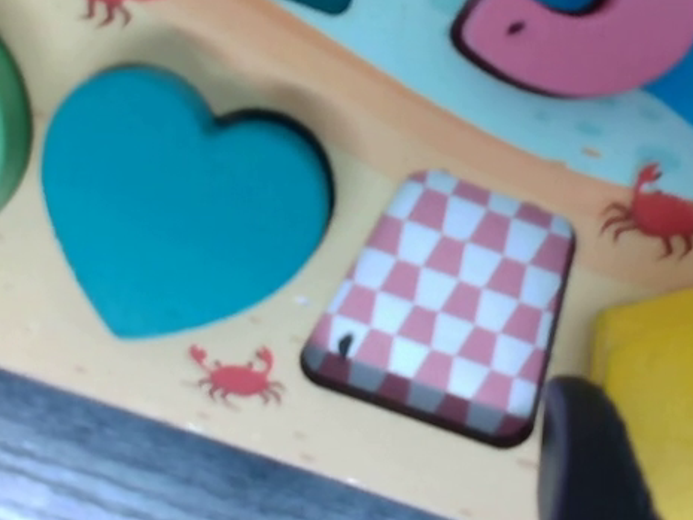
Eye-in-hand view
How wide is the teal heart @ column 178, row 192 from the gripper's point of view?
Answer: 1.1 in
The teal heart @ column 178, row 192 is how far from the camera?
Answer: 3.5 in
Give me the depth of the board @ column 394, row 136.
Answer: 3.7 in
